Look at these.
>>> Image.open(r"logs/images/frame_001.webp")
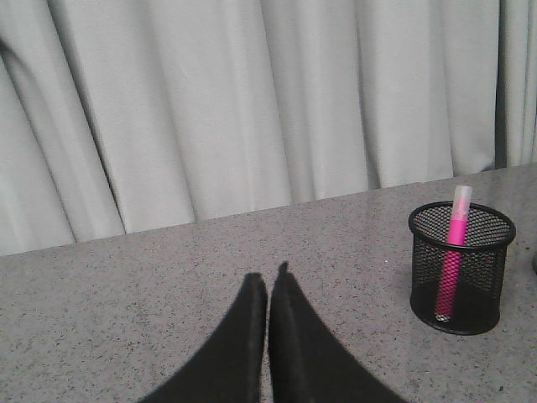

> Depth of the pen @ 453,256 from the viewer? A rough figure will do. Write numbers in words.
Thirty-six centimetres
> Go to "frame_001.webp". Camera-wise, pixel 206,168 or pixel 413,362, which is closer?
Pixel 413,362
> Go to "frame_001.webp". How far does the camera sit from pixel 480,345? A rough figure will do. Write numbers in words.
Thirty-seven centimetres
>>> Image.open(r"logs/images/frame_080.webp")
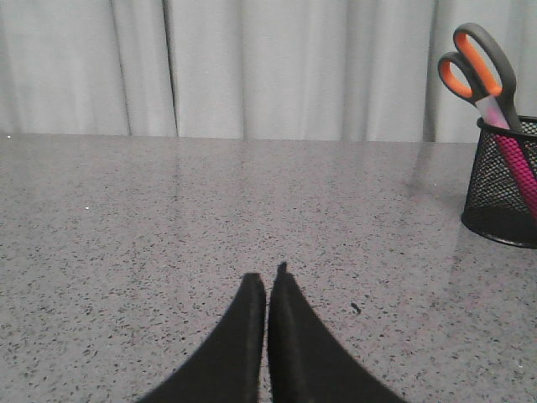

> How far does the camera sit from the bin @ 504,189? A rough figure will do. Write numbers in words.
Thirty-seven centimetres
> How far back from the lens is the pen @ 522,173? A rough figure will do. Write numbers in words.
Thirty-five centimetres
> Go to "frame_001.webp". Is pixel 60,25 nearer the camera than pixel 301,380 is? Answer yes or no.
No
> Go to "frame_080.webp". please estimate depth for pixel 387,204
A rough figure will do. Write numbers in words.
Forty-three centimetres
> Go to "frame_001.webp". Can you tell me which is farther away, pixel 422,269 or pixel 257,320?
Pixel 422,269
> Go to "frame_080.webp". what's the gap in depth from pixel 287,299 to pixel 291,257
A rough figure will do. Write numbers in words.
Twenty-three centimetres
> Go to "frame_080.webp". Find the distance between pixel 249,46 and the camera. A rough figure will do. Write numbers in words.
Sixty-four centimetres
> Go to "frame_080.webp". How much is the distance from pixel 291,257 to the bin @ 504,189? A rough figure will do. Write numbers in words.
Twenty centimetres
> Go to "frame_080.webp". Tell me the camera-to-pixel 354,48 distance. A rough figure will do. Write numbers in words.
Sixty-four centimetres
